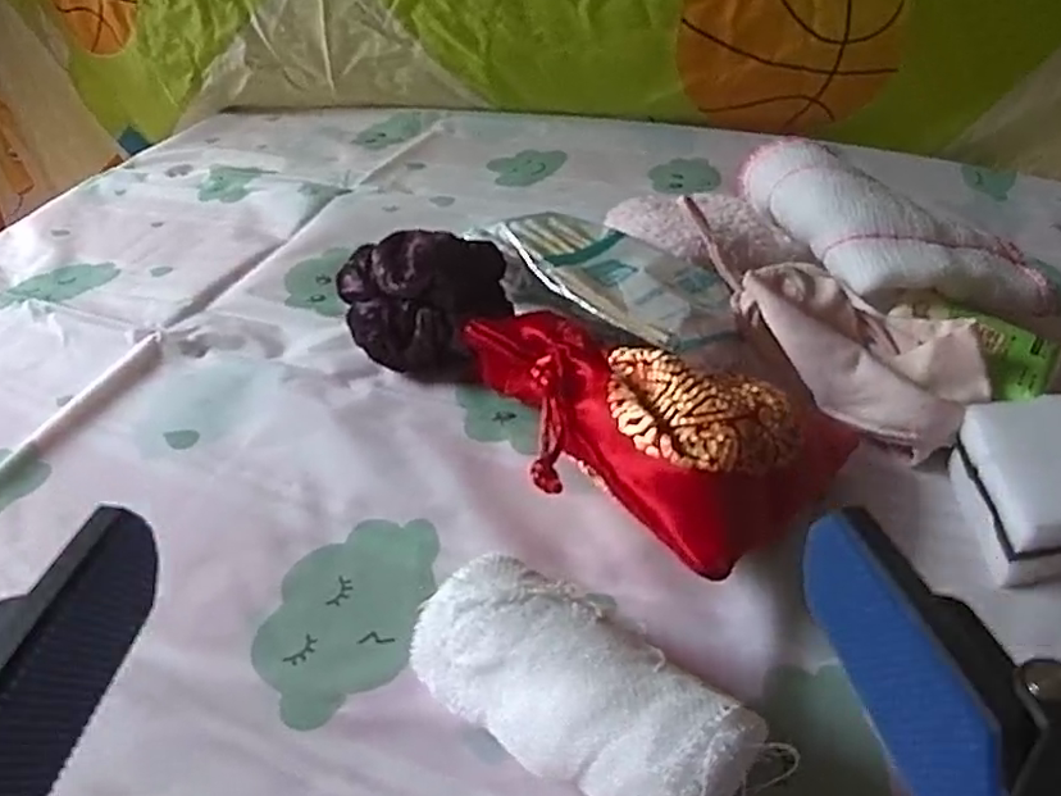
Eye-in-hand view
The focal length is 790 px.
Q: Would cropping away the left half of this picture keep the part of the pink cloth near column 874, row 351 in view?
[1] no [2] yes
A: [2] yes
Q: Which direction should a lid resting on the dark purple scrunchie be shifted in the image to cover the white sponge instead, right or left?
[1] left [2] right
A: [2] right
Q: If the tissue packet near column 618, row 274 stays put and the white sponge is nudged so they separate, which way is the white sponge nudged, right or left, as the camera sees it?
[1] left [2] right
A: [2] right
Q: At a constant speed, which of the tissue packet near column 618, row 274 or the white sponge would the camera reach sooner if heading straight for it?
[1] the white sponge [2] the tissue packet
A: [1] the white sponge
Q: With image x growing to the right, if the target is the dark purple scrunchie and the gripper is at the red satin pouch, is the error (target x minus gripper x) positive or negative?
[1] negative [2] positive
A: [1] negative
